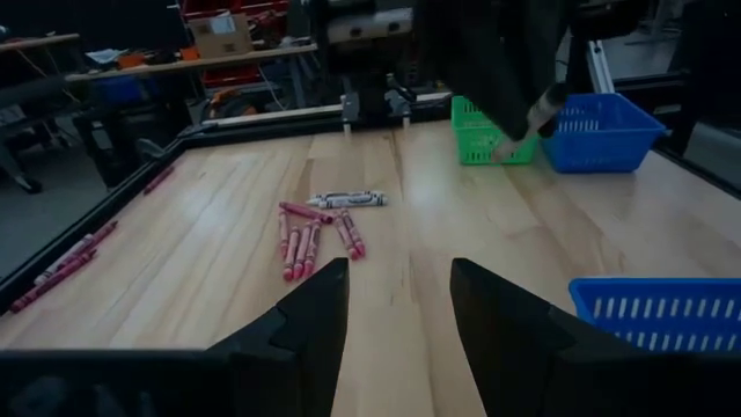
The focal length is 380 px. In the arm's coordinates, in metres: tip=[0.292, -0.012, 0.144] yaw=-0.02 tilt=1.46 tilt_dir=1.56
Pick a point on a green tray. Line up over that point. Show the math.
Green tray: at (479, 134)
Spot straight below the gripper: below the image
Error right in the image ≈ 0.116 m
Error up in the image ≈ 0.379 m
Image right, in the arm's axes = (cos(yaw), sin(yaw)) = (cos(-0.02), sin(-0.02)) = (1.000, -0.020)
Image up, in the arm's axes = (-sin(yaw), cos(yaw)) = (0.020, 1.000)
Move = error right × image right + error up × image up = 0.116 × (1.000, -0.020) + 0.379 × (0.020, 1.000) = (0.124, 0.377) m
New position = tip + move = (0.292, -0.012) + (0.124, 0.377) = (0.416, 0.365) m
Distance to move = √(0.124² + 0.377²) = 0.397 m
Already lined up (within 0.02 m)? 0.397 ≥ 0.02, so no
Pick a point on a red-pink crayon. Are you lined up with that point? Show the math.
Red-pink crayon: at (299, 210)
Spot straight below the gripper: below the image
Error right in the image ≈ -0.112 m
Error up in the image ≈ 0.310 m
Image right, in the arm's axes = (cos(yaw), sin(yaw)) = (cos(-0.02), sin(-0.02)) = (1.000, -0.020)
Image up, in the arm's axes = (-sin(yaw), cos(yaw)) = (0.020, 1.000)
Move = error right × image right + error up × image up = -0.112 × (1.000, -0.020) + 0.310 × (0.020, 1.000) = (-0.106, 0.312) m
New position = tip + move = (0.292, -0.012) + (-0.106, 0.312) = (0.186, 0.300) m
Distance to move = √((-0.106)² + 0.312²) = 0.330 m
Lined up (within 0.02 m)? 0.330 ≥ 0.02, so no
